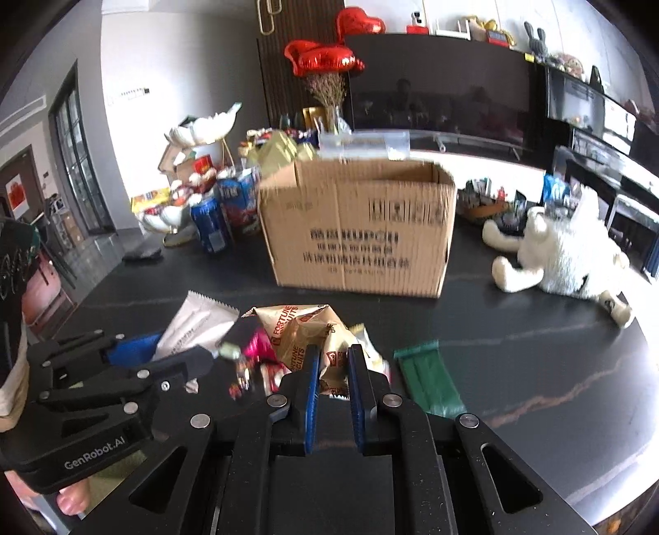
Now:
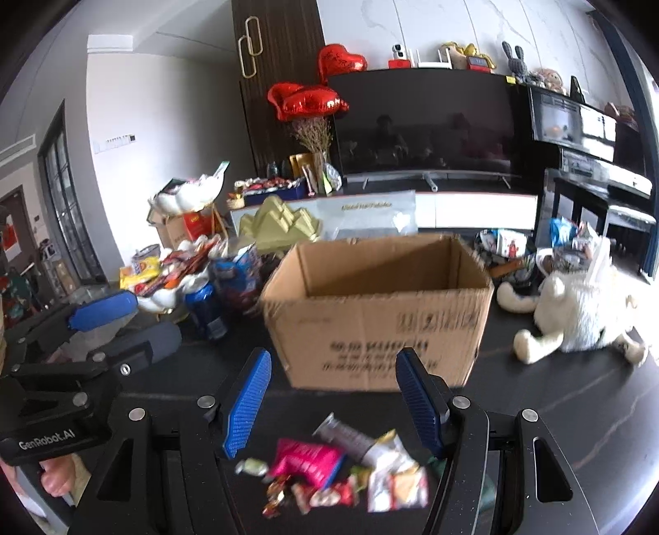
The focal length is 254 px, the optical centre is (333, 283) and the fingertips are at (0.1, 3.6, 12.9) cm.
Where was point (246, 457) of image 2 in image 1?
[223, 341]
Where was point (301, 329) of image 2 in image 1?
[287, 215]
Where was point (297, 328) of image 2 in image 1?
[284, 215]
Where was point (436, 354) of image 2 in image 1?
[406, 251]
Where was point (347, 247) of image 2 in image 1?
[339, 165]
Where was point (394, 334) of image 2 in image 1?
[366, 222]
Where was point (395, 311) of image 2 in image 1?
[366, 196]
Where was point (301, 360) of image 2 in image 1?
[285, 251]
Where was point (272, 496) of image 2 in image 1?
[240, 376]
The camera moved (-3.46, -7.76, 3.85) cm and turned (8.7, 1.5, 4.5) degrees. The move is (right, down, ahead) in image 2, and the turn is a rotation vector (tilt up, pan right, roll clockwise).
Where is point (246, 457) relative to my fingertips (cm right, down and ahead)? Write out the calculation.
Match in image 1: (223, 341)
Lens distortion: too large to triangulate
Depth by eye: about 24.2 cm
Right of the camera: about -10.6 cm
Down from the camera: about 21.0 cm
Offset = (right, down, depth) - fingertips = (-10.6, 21.0, 24.2) - (0.1, 3.6, 12.9) = (-10.7, 17.4, 11.3) cm
Between the fingers? no
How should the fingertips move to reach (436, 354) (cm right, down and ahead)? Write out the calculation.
Match in image 1: (406, 251)
Lens distortion: too large to triangulate
Depth by eye: about 25.0 cm
Right of the camera: about 11.0 cm
Down from the camera: about 7.6 cm
Offset = (right, down, depth) - fingertips = (11.0, 7.6, 25.0) - (0.1, 3.6, 12.9) = (10.9, 4.0, 12.1) cm
Between the fingers? no
